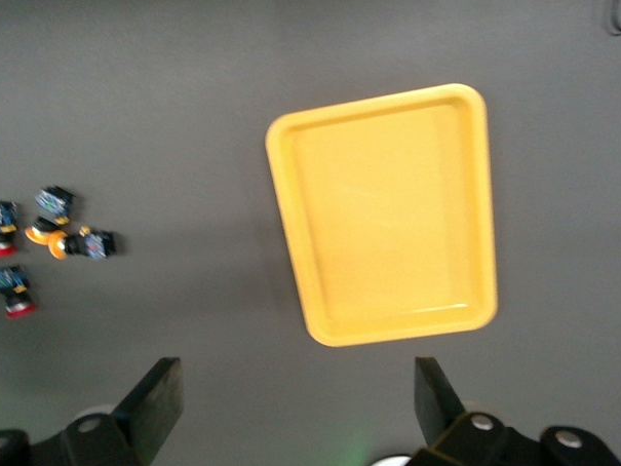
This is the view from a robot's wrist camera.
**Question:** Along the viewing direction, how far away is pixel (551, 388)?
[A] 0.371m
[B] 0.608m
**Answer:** [B] 0.608m

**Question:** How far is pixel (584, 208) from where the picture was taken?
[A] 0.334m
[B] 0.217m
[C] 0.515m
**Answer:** [C] 0.515m

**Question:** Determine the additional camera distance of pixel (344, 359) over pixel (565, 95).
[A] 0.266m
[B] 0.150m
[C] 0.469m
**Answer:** [B] 0.150m

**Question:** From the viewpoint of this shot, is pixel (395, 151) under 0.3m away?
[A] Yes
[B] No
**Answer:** [B] No

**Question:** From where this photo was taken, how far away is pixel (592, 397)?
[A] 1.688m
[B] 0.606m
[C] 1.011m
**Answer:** [B] 0.606m

